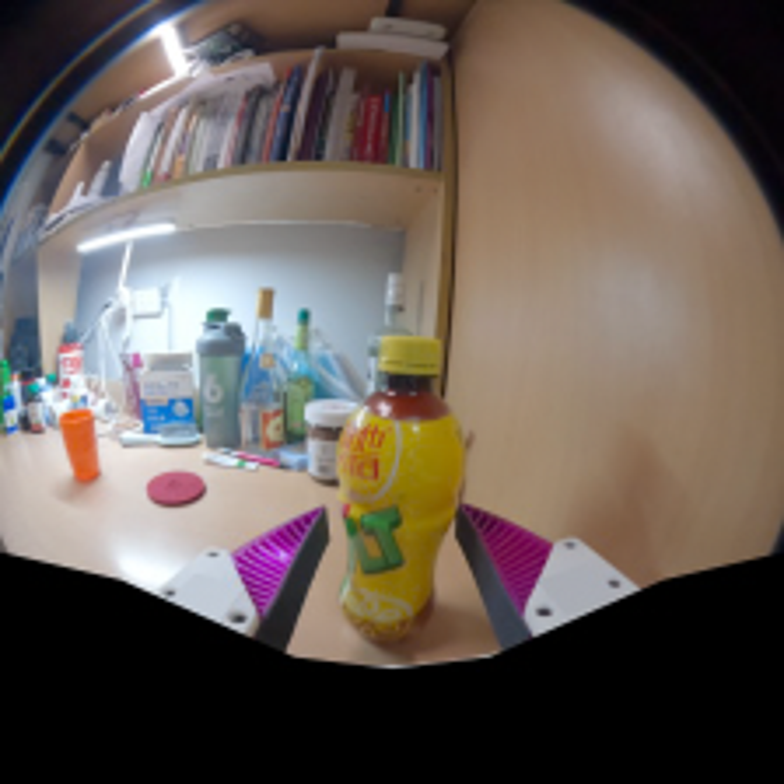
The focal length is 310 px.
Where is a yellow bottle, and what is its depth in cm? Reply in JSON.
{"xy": [397, 491], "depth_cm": 12.9}
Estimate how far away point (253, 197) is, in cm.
41.9
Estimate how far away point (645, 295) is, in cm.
12.3
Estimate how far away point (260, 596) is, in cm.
7.2
